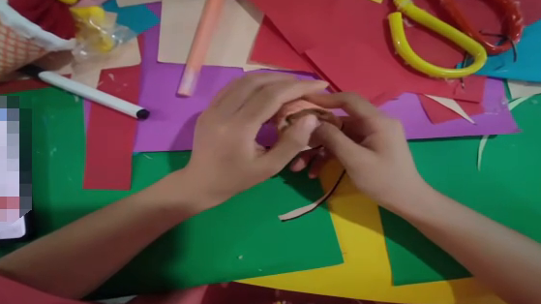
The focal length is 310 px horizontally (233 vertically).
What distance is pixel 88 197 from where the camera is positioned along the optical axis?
27.9 cm

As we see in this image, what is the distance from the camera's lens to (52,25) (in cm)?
25.3

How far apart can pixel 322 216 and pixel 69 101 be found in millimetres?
263

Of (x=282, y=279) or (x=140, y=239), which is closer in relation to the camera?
(x=140, y=239)

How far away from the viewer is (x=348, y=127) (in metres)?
0.21

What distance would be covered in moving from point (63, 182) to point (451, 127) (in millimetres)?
350

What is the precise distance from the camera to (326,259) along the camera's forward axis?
0.26 metres

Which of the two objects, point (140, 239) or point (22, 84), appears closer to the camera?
point (140, 239)

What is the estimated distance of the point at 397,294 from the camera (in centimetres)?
26.5

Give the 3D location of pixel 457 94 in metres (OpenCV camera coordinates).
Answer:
(0.166, -0.067, 0.274)

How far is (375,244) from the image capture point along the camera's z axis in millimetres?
265

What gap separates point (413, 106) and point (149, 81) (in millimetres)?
235

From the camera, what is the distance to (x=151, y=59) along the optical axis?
0.29 metres

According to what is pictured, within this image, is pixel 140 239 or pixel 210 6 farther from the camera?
pixel 210 6

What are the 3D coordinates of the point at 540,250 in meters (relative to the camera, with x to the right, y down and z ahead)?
(0.207, 0.101, 0.219)

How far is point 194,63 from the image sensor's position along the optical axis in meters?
0.28

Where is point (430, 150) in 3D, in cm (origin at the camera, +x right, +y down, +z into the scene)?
(14.3, -0.2, 26.9)

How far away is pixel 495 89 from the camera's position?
27.6 cm

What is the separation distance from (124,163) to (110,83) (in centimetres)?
9.5

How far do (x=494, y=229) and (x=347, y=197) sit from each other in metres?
0.11

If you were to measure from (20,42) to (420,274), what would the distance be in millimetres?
410
